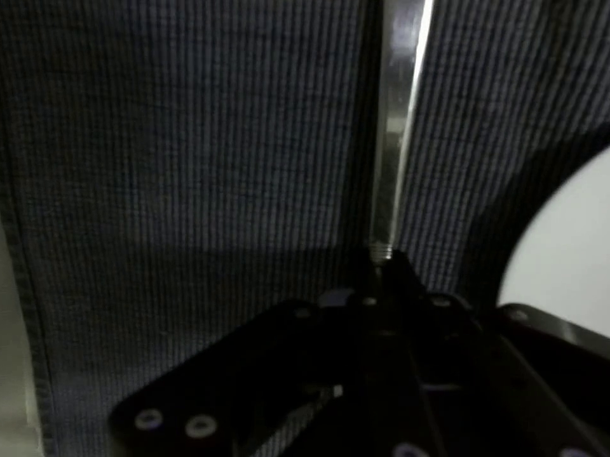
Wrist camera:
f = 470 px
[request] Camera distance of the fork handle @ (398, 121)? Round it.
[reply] It's 15cm away.
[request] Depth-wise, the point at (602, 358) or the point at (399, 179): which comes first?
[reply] The point at (602, 358) is the nearer one.
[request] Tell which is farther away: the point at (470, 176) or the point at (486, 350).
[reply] The point at (470, 176) lies farther out.
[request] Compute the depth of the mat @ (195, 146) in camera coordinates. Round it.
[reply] It's roughly 17cm from the lens.
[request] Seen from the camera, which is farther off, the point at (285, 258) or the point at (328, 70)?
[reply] It's the point at (285, 258).
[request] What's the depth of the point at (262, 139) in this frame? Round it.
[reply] 16cm.
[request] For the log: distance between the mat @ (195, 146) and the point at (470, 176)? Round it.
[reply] About 10cm.
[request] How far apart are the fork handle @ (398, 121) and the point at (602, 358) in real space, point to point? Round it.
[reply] Estimated: 9cm.
